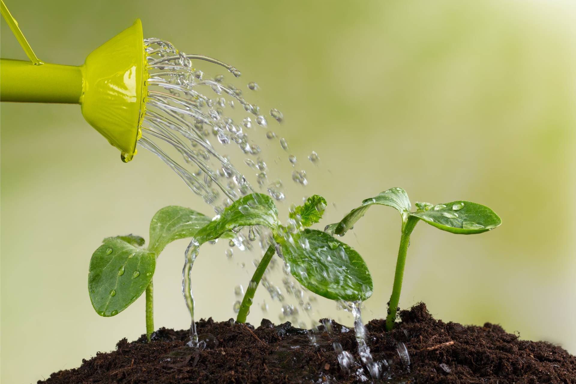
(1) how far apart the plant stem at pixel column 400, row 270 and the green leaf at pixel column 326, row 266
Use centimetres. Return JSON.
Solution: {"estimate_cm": 4.1}
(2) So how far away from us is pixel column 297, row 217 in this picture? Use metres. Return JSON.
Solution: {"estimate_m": 0.282}
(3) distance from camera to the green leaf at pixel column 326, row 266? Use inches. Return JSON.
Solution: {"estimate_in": 9.7}
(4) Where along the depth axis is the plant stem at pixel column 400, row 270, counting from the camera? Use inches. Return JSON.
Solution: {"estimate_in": 10.8}
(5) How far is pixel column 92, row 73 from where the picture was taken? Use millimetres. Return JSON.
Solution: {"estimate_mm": 254}
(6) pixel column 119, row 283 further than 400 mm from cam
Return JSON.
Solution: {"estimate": false}
